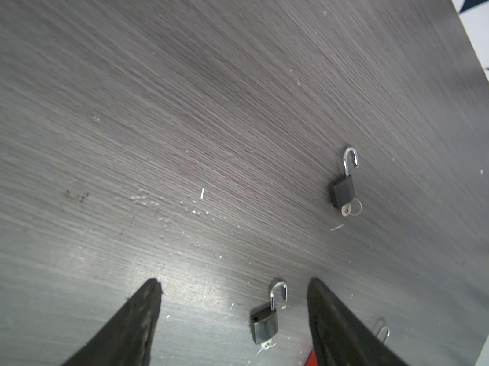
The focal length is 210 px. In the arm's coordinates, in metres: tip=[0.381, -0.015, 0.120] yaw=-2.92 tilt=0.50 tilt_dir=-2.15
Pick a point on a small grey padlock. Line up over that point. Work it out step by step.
Small grey padlock: at (265, 323)
Going straight down, the gripper lands at: (187, 217)
Offset right in the image: about 0.087 m
Offset up in the image: about -0.132 m
Image right, in the arm's axes = (cos(yaw), sin(yaw)) = (cos(-2.92), sin(-2.92)) = (-0.976, -0.220)
Image up, in the arm's axes = (-sin(yaw), cos(yaw)) = (0.220, -0.976)
Move = offset right * image right + offset up * image up = 0.087 * (-0.976, -0.220) + (-0.132) * (0.220, -0.976) = (-0.114, 0.110) m
New position = tip + move = (0.381, -0.015) + (-0.114, 0.110) = (0.267, 0.095) m
Distance to move = sqrt((-0.114)^2 + 0.110^2) = 0.158 m
Lined up to begin with (within 0.02 m)? 0.158 >= 0.02, so no
